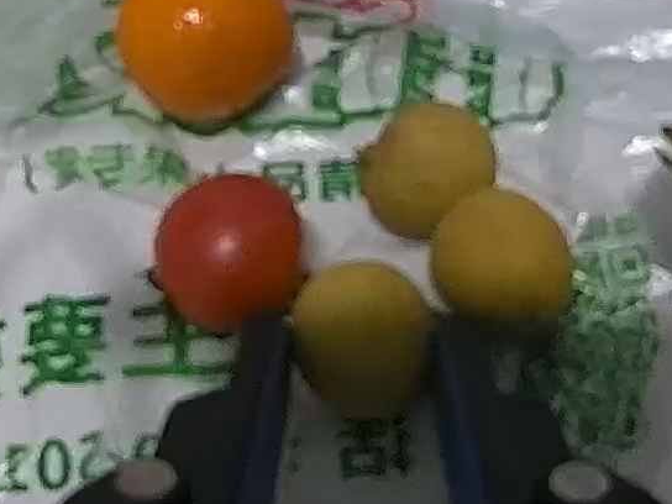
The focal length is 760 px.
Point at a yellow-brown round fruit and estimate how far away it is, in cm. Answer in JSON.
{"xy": [432, 152], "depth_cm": 13.9}
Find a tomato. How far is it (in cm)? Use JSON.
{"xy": [226, 236], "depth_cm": 13.0}
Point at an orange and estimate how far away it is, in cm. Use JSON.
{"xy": [199, 30], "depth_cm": 16.0}
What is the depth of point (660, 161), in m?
0.157
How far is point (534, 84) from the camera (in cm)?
17.6
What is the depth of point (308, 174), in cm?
16.7
